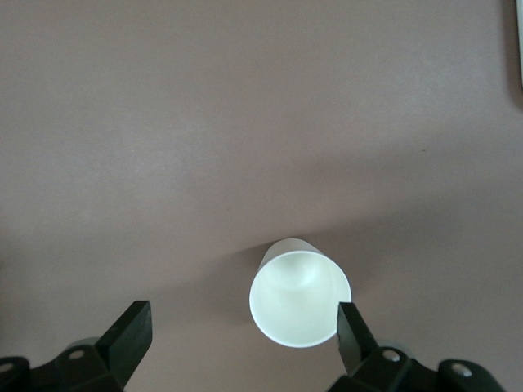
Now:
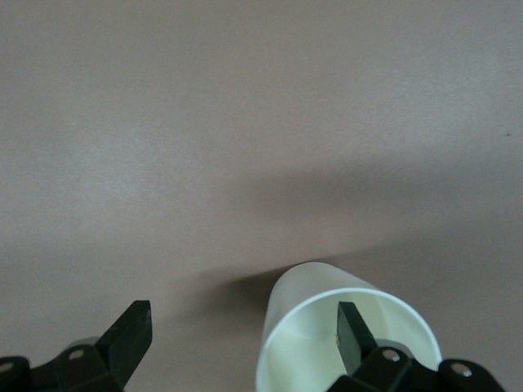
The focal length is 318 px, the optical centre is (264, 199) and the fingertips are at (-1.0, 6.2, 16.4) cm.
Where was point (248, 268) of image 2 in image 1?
[247, 243]
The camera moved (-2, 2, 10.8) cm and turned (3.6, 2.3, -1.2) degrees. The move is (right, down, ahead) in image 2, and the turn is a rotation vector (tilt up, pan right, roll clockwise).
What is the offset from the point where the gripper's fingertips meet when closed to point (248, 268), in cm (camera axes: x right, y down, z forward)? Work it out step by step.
In image 1: (247, 243)
Lens distortion: small
Corrected for the turn = (247, 243) rotated by (-3.6, -2.3, 1.2) degrees = (233, 263)
Parallax in x = 233 − 248 = -15 px
Pixels from centre = 233 − 264 = -31 px
Depth = (focal length × move right − pixels from centre × move ahead) / parallax = (318 × (-2) − (-31) × 10.8) / (-15) = (-636 − (-334.8)) / (-15) = -301.2 / (-15) = 20.1 cm
Right of the camera = (x − centre x) × depth / focal length = (248 − 264) × 20.1 / 318 = -1.0 cm
Down from the camera = (y − centre y) × depth / focal length = (268 − 199) × 20.1 / 318 = 4.4 cm
From the fingertips = (right, down, depth) − fingertips = (-1.0, 4.4, 20.1) − (-1.0, 6.2, 16.4) = (0.0, -1.8, 3.7) cm
Would the fingertips close on that exact spot? no
